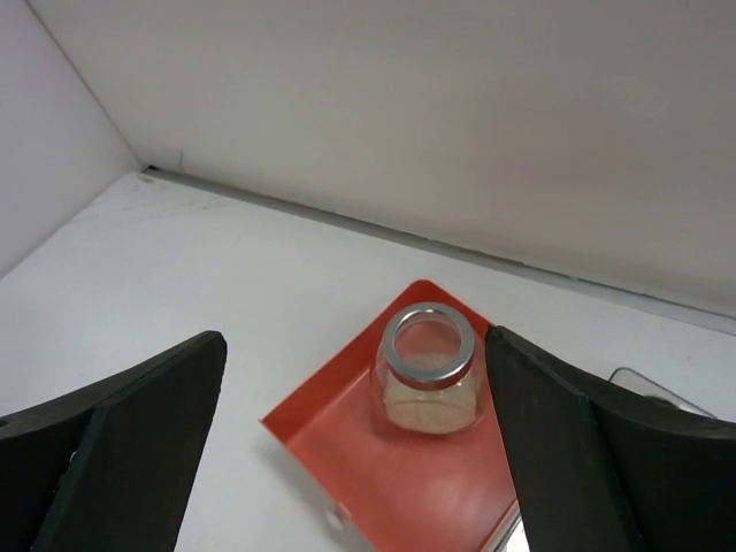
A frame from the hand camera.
(1) How far is the surface at (255,258) from me, looking through this camera, in inches?
Solution: roughly 22.3 inches
(2) What's the spatial distance between the surface at (431,73) and the surface at (692,130), in inches?
Solution: roughly 8.1 inches
(3) In this picture, how far from the camera is the surface at (98,112), in inches?
Solution: roughly 26.8 inches
(4) depth check: the surface at (9,258) vs the surface at (477,478), which is farther
Solution: the surface at (9,258)
(5) How far away from the viewer does the surface at (280,429) sit, in inches?
Solution: roughly 15.3 inches
(6) camera to the surface at (431,73) longer than camera to the surface at (692,130)? (yes/no)
Solution: yes
(7) Give an estimate of the distance between the surface at (255,258) and the surface at (9,258). Report lengths in inches.
Solution: roughly 14.6 inches
